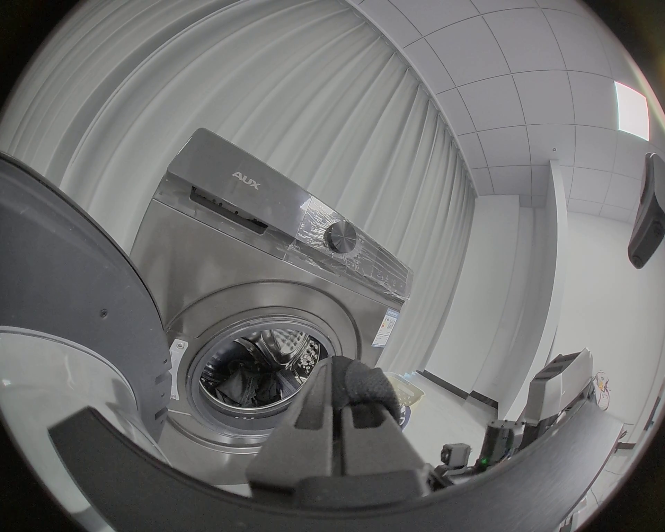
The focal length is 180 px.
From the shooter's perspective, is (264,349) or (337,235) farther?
(264,349)

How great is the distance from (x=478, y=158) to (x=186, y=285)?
2992 mm

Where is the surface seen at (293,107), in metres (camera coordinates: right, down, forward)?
(-0.194, -0.783, 0.701)

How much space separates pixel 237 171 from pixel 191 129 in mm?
638

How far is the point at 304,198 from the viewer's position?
0.944 ft

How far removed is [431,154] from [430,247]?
0.919 metres

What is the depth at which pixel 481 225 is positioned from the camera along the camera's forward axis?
2186mm

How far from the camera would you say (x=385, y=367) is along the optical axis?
1549 millimetres

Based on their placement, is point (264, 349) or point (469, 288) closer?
point (264, 349)

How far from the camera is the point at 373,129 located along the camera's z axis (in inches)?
39.70

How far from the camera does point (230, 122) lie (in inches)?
22.22

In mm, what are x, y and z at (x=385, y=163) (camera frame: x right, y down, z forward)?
(366, -707, 1113)

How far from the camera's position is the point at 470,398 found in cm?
154.1

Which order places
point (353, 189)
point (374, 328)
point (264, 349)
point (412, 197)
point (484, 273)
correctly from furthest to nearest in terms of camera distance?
point (484, 273) > point (412, 197) > point (353, 189) > point (264, 349) > point (374, 328)

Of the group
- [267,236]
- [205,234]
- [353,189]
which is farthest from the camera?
[353,189]

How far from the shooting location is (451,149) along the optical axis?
1681mm

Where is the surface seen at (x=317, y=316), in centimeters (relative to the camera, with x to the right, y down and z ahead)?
(-3.1, 10.3, 35.2)

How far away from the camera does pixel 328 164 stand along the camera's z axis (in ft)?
2.891

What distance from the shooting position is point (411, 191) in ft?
4.315

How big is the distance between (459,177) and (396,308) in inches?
93.29

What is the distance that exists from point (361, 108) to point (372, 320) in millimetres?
1261

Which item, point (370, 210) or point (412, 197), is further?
point (412, 197)

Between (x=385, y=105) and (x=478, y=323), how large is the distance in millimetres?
2570
